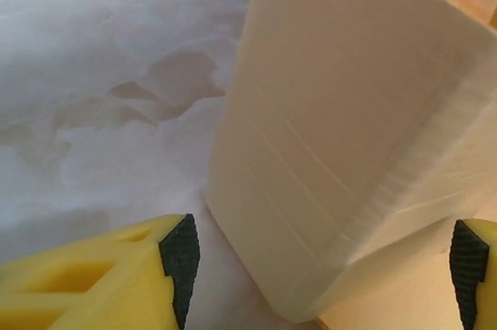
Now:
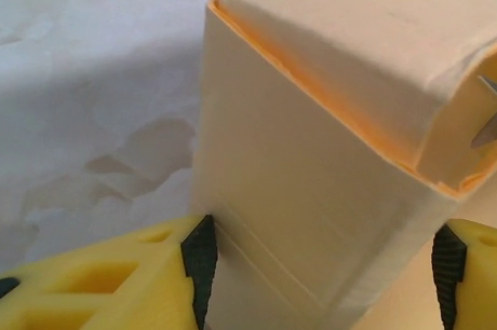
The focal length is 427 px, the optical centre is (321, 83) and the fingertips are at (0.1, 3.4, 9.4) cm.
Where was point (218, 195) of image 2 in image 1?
[264, 92]
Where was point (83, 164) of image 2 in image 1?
[109, 89]
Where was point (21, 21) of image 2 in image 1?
out of view
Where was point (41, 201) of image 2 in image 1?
[70, 120]
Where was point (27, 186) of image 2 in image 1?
[57, 105]
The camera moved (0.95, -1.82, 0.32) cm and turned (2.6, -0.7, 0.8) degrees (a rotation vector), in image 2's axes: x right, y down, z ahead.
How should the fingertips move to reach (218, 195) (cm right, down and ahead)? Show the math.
Same point in image 1: (264, 92)
Lens distortion: small
Corrected for the turn = (264, 92) rotated by (-2.6, 0.7, -0.8) degrees = (269, 112)
Shift in y = 112 - 195 = -83 px
Pixels from centre = 112 - 83 = 29 px
Depth = (focal length · move down - pixels from centre · move ahead) / shift = (427 · (-1.82) - 29 · 0.32) / (-83) = (-777.14 - 9.28) / (-83) = -786.42 / (-83) = 9.5 cm
Right of the camera = (x - centre x) · depth / focal length = (218 - 321) · 9.5 / 427 = -2.3 cm
Down from the camera = (y - centre y) · depth / focal length = (195 - 83) · 9.5 / 427 = 2.5 cm
From the fingertips = (right, down, depth) - fingertips = (-2.3, 2.5, 9.5) - (0.1, 3.4, 9.4) = (-2.4, -0.9, 0.1) cm
Between the fingers? maybe
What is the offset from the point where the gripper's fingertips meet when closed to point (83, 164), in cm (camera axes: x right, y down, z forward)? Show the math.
Same point in image 1: (109, 89)
Lens distortion: small
Corrected for the turn = (109, 89) rotated by (-2.6, 0.7, -0.8) degrees = (115, 111)
Shift in y = 111 - 164 = -53 px
Pixels from centre = 111 - 83 = 28 px
Depth = (focal length · move down - pixels from centre · move ahead) / shift = (427 · (-1.82) - 28 · 0.32) / (-53) = (-777.14 - 8.96) / (-53) = -786.1 / (-53) = 14.8 cm
Right of the camera = (x - centre x) · depth / focal length = (83 - 321) · 14.8 / 427 = -8.2 cm
Down from the camera = (y - centre y) · depth / focal length = (164 - 83) · 14.8 / 427 = 2.8 cm
From the fingertips = (right, down, depth) - fingertips = (-8.2, 2.8, 14.8) - (0.1, 3.4, 9.4) = (-8.3, -0.6, 5.4) cm
Between the fingers? no
